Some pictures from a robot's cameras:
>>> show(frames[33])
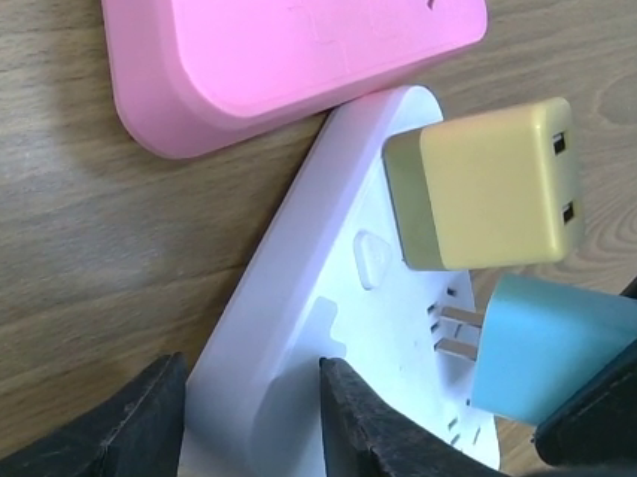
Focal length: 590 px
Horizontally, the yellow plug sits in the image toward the right.
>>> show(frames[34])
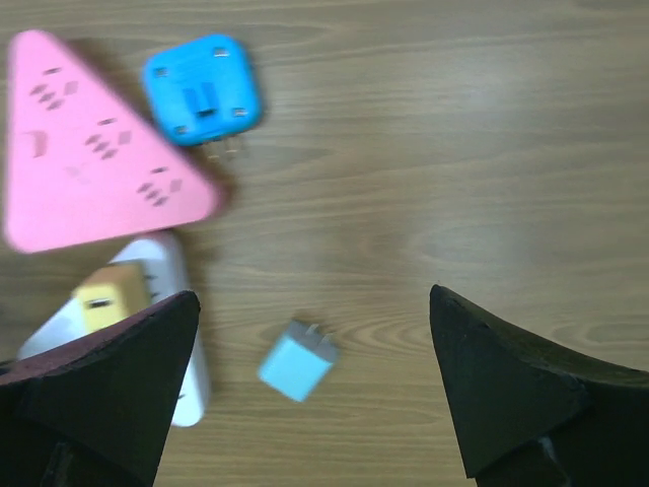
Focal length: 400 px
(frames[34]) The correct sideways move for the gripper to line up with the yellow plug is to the left.
